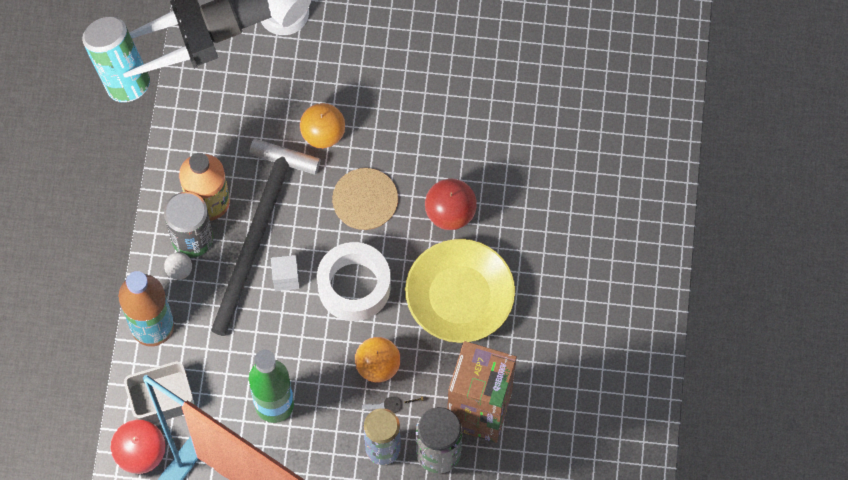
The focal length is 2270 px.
Q: Now find how far the bottle near (206,182) is from the block near (285,273). Answer in meters.
A: 0.19
Q: dist the box near (481,390) to the can near (115,58)? Answer in meters.
A: 0.71
Q: Quick one: depth of the block near (285,273)? Answer in meters.
A: 3.49
